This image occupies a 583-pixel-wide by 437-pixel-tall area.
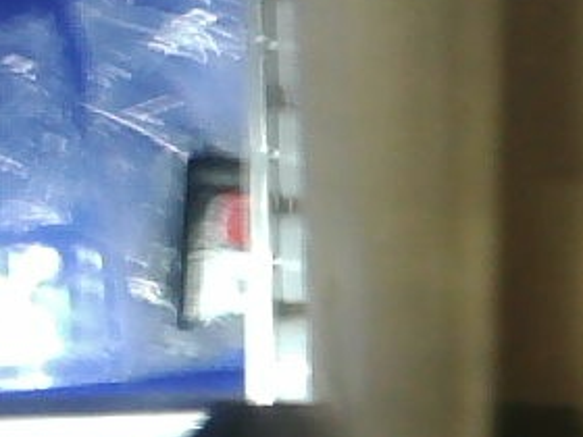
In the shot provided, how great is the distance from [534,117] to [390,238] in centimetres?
22.2

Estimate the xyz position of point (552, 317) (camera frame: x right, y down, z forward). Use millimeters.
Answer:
(76, 29, 295)

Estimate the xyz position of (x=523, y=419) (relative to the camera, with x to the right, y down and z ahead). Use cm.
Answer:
(2.6, 2.2, 11.1)

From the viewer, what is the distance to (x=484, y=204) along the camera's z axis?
82mm

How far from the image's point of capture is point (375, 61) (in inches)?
3.09

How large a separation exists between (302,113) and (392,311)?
0.068 ft

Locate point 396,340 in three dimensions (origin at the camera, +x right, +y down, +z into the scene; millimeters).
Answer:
(8, 10, 81)

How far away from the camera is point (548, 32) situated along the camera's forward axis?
0.292 m

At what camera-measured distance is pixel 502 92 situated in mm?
292

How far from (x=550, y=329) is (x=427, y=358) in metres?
0.225

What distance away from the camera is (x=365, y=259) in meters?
0.081

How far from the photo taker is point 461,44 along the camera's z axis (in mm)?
79

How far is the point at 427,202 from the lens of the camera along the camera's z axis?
0.259 feet

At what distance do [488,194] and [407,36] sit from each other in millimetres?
15

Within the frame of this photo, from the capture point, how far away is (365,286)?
0.266ft

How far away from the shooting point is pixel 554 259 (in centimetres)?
29.3

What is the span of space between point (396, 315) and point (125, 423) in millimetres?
321

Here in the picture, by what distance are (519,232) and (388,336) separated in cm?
21.9
